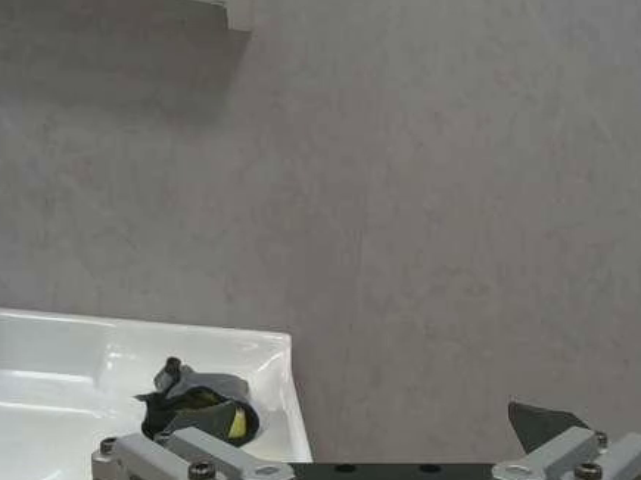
### Does the spot at x=242, y=12 lie farther from the camera than the spot at x=454, y=410?
no

### Give me the range from the camera to the spot at x=464, y=89. Answer in cm.
75.8 centimeters

### How far does the camera sit from the spot at x=401, y=22, in cm?
74.4 centimeters

### What distance is there between the spot at x=401, y=22 and the spot at x=593, y=259, in cm?
41.6 centimeters

### What is the distance between the camera and the spot at x=208, y=5, in cm?
71.1 centimeters

